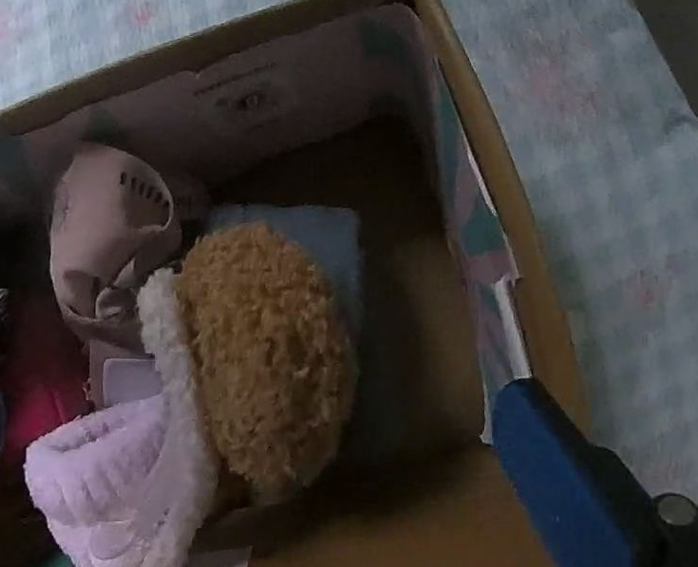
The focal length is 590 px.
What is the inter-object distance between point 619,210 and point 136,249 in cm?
18.8

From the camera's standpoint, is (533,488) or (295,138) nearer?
(533,488)

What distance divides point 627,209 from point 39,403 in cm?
24.8

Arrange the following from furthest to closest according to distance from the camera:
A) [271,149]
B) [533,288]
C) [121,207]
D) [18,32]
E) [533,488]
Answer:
[18,32] > [271,149] > [121,207] > [533,288] > [533,488]

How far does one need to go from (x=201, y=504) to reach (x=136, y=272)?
7.4cm

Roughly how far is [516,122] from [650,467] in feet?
0.520

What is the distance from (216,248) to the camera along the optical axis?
13.7 centimetres

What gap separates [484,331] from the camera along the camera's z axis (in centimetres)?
19.2

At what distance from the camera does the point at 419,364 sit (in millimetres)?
222

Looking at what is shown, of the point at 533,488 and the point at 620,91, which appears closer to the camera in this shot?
the point at 533,488

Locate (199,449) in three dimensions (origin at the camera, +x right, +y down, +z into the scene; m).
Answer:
(-0.035, 0.041, 0.136)

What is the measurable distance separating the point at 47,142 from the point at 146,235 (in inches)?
1.71

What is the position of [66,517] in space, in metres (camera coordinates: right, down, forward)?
(-0.092, 0.083, 0.173)

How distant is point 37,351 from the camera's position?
0.668ft

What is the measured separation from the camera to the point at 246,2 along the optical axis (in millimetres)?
240

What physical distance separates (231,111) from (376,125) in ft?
0.219

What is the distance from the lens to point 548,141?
22.9 centimetres

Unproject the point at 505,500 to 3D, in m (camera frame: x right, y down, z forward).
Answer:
(0.050, 0.067, 0.168)

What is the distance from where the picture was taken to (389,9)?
0.147m

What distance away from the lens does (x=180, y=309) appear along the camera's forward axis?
0.130 m

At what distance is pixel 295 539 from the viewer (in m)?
0.184

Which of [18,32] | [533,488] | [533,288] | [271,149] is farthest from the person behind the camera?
[18,32]

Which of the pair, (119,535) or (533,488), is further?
(119,535)
